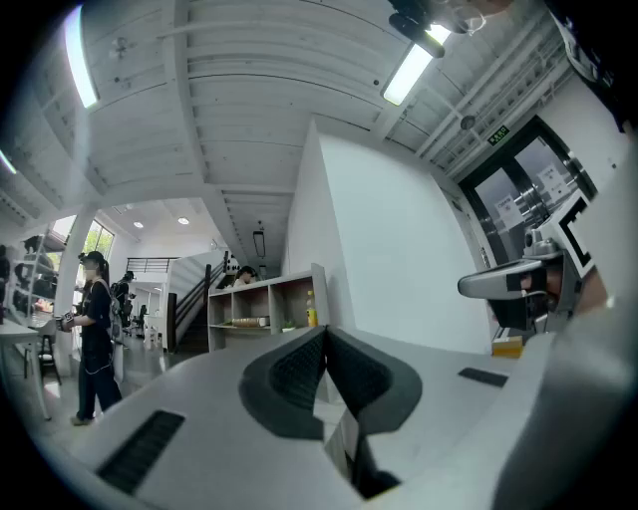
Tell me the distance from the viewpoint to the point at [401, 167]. 123.7 cm
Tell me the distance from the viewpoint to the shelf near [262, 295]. 87.6 cm
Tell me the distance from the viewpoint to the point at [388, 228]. 82.8 cm
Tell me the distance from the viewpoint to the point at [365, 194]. 87.8 cm
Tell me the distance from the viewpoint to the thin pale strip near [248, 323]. 66.7 cm
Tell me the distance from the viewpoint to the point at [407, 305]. 67.3 cm
